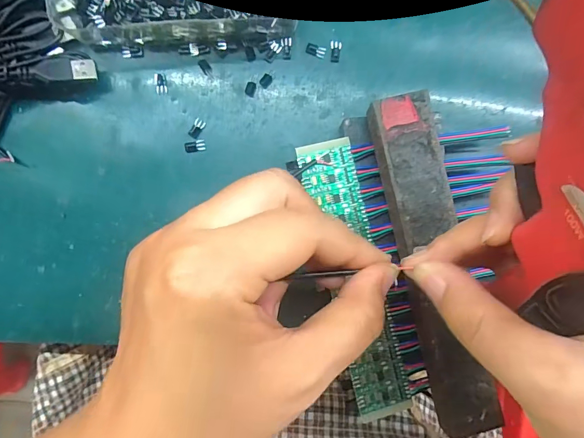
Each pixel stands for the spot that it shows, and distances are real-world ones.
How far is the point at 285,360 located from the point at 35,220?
0.201 metres

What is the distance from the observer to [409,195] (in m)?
0.211

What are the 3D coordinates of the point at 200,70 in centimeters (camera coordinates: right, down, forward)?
(-5.7, -9.2, 24.6)

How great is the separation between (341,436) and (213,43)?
0.268 metres

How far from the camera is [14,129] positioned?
0.807ft

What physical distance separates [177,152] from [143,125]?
0.027 m

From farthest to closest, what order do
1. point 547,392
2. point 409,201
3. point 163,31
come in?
point 163,31, point 409,201, point 547,392

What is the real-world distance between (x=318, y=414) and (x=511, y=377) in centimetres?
17.4

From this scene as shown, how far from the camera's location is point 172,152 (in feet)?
0.807

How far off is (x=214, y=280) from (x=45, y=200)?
18.6cm

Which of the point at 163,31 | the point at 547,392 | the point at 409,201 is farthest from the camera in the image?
the point at 163,31

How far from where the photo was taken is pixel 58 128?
246 millimetres

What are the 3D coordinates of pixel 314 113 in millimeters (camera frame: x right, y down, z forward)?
(14, -67, 248)

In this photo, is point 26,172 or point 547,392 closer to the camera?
point 547,392

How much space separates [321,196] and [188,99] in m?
0.104

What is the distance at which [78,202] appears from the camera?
0.246 m

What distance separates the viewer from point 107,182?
24.5 cm

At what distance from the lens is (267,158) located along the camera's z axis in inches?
9.77

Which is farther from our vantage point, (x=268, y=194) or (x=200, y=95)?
(x=200, y=95)

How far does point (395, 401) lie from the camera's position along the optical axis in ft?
0.757

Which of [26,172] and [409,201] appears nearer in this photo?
[409,201]

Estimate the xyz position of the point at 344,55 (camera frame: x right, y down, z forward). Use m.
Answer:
(0.034, -0.104, 0.248)

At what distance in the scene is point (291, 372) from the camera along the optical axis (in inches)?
5.02
